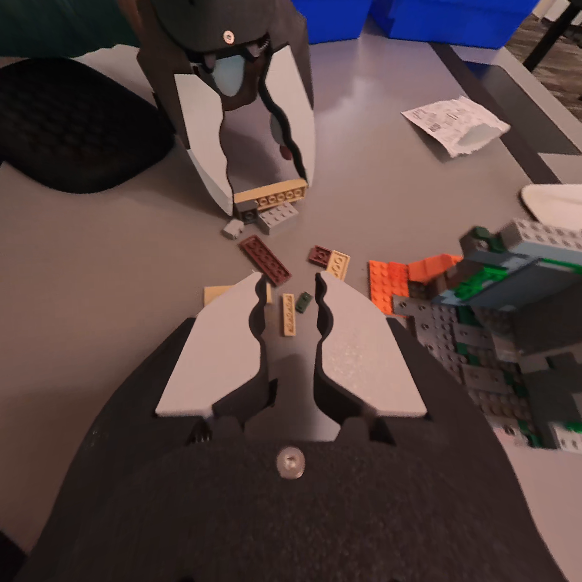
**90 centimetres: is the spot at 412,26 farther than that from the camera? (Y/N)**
N

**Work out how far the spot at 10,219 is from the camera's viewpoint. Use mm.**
~184 millimetres

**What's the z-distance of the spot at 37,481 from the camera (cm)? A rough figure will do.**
~12 centimetres

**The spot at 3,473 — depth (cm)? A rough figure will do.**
~12 centimetres

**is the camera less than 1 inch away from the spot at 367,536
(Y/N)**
N

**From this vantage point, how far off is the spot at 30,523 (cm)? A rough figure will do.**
~12 centimetres

